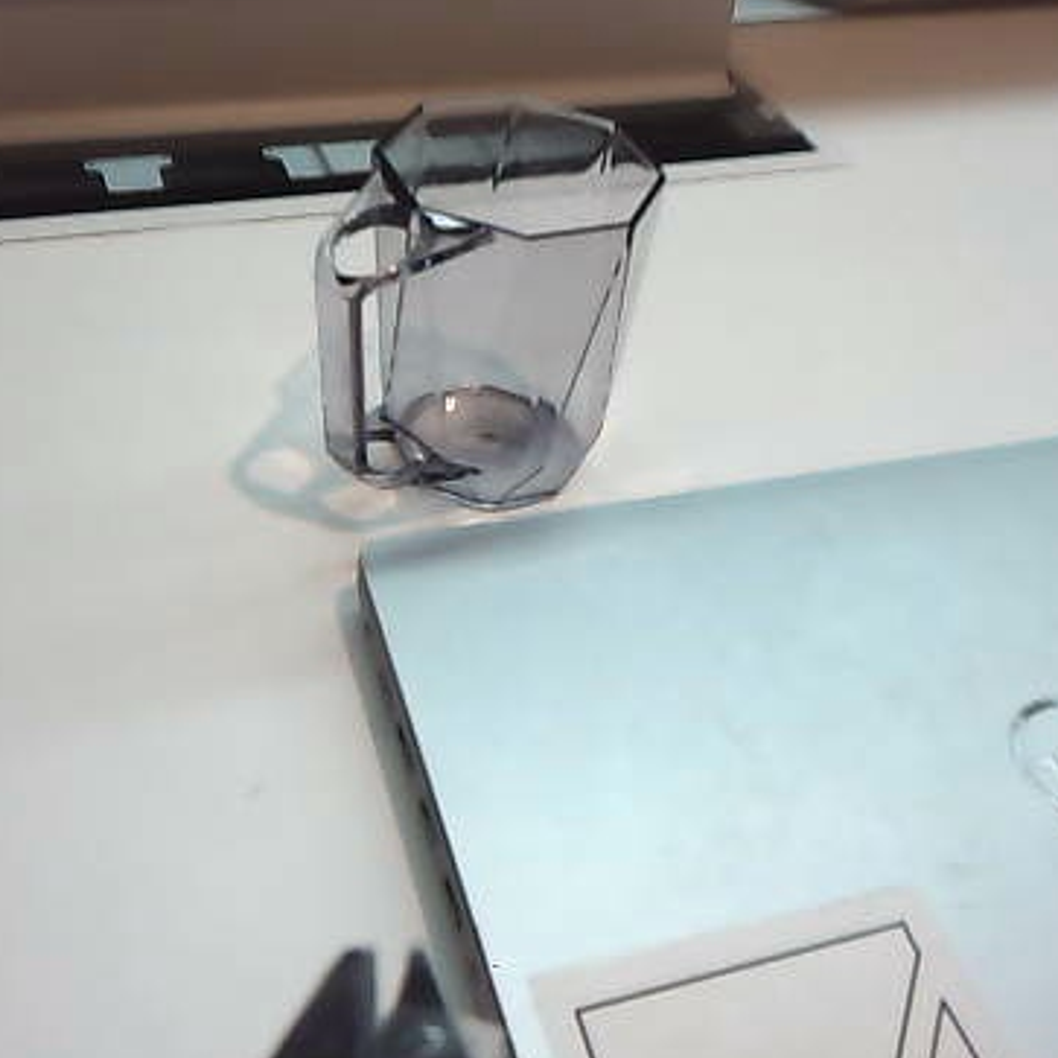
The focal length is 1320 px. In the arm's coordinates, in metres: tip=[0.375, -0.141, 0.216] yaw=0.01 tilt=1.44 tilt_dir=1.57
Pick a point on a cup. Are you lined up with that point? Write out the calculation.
Cup: pixel (488, 304)
Going straight down, the gripper lands: below the image
Error right in the image ≈ 0.006 m
Error up in the image ≈ 0.258 m
Image right, in the arm's axes = (cos(yaw), sin(yaw)) = (cos(0.01), sin(0.01)) = (1.000, 0.010)
Image up, in the arm's axes = (-sin(yaw), cos(yaw)) = (-0.010, 1.000)
Move = error right × image right + error up × image up = 0.006 × (1.000, 0.010) + 0.258 × (-0.010, 1.000) = (0.003, 0.258) m
New position = tip + move = (0.375, -0.141) + (0.003, 0.258) = (0.378, 0.117) m
Distance to move = √(0.003² + 0.258²) = 0.258 m
Lined up (within 0.02 m)? 0.258 ≥ 0.02, so no
